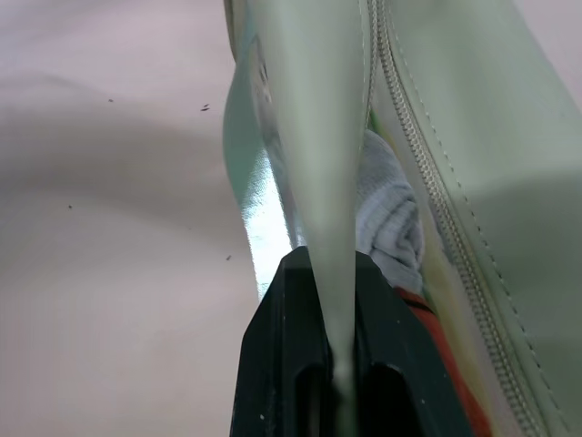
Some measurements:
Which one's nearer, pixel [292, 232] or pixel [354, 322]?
Looking at pixel [292, 232] and pixel [354, 322], the camera sits closer to pixel [354, 322].
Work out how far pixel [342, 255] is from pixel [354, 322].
Going straight from pixel [342, 255] to pixel [354, 322] covers 0.012m.
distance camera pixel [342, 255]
The z-distance from the camera to pixel [342, 255] is 0.068m.
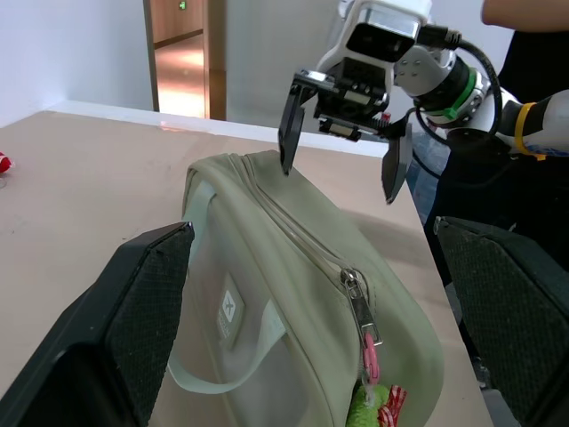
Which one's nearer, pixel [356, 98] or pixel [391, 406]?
Looking at pixel [356, 98] and pixel [391, 406], the camera sits closer to pixel [391, 406].
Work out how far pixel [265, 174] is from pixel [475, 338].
Going straight from pixel [265, 174] to pixel [475, 338] covers 0.220m.
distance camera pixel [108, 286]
The z-distance from the camera to pixel [108, 286] is 0.065m.
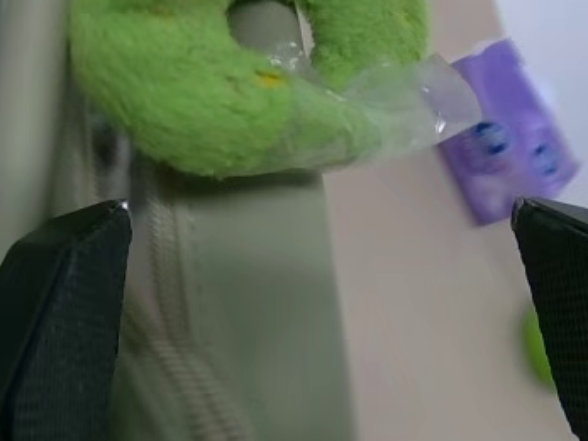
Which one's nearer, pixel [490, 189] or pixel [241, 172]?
Looking at pixel [490, 189] and pixel [241, 172], the camera sits closer to pixel [241, 172].
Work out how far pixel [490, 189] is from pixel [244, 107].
Going straight from pixel [490, 189] to pixel [244, 107] covers 0.398m.
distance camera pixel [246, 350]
The z-distance from the camera to pixel [246, 350] is 0.122m.
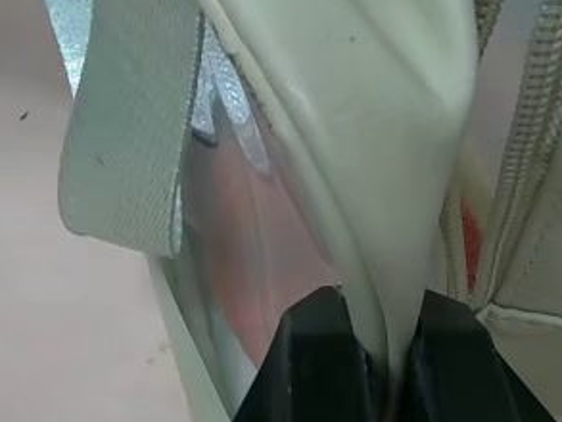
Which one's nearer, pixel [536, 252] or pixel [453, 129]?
Looking at pixel [536, 252] and pixel [453, 129], the camera sits closer to pixel [453, 129].
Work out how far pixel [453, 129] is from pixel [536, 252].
Going straight from pixel [453, 129] to pixel [536, 252] covers 0.032m.
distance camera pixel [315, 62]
The z-distance from the camera to pixel [315, 62] is 0.075m.
